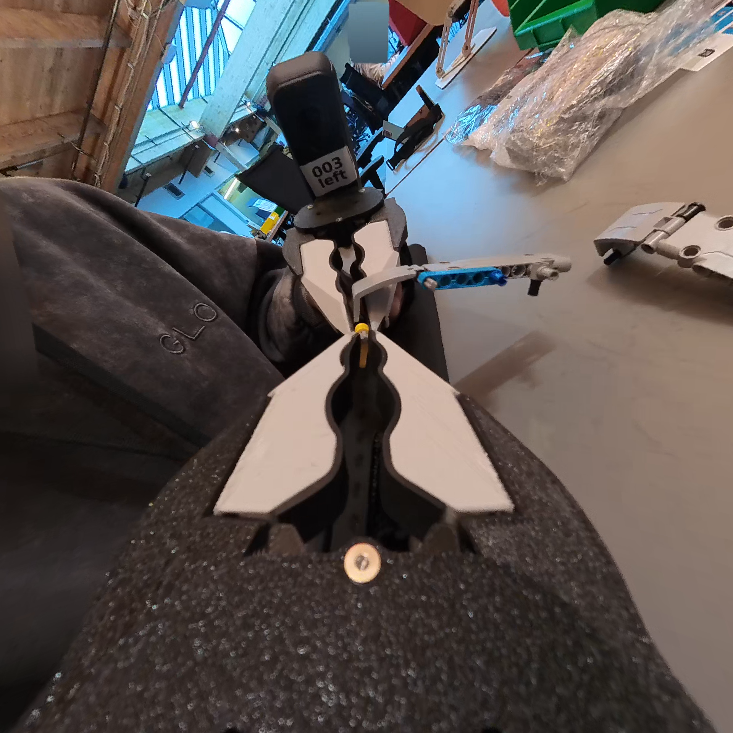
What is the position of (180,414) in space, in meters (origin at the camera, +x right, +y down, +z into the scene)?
(-0.147, 0.038, 0.244)

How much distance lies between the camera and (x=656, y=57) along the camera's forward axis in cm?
23.8

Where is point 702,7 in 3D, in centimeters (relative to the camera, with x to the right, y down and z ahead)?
(24.4, -26.1, 22.4)

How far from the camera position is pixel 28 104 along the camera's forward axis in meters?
3.342

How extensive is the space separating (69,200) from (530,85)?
490 mm

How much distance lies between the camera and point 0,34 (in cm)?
256.0

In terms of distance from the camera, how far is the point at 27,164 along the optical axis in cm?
370.3

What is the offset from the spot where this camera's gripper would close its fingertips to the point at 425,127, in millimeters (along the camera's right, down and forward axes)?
(132, -522, 538)

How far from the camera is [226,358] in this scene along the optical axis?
30.5 centimetres

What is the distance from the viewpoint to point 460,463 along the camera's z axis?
73 mm

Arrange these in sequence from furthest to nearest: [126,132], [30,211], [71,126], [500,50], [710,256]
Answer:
[126,132] > [71,126] > [500,50] > [30,211] > [710,256]

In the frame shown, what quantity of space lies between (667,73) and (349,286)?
0.962ft

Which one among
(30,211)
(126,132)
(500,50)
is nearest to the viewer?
(30,211)

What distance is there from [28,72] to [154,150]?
1805mm

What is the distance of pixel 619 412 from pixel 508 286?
135 millimetres

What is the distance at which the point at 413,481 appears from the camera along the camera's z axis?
69 mm

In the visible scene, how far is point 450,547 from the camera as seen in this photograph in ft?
0.186

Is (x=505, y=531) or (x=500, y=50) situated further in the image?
(x=500, y=50)

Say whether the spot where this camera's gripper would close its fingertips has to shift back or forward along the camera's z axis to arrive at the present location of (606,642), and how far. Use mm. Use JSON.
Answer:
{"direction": "back", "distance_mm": 106}

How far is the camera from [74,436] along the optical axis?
0.194 meters

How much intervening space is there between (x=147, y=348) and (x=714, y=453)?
13.27 inches

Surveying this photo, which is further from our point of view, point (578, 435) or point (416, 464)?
point (578, 435)

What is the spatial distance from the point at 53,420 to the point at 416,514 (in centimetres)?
23.7

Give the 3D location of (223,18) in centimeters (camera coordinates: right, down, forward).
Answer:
(-214.3, -520.2, 459.7)

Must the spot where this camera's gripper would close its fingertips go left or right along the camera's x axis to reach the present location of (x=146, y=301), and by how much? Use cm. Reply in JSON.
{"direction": "left", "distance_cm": 19.5}

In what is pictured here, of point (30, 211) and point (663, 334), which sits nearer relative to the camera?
point (663, 334)

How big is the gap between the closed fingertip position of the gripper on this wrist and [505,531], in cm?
10.7
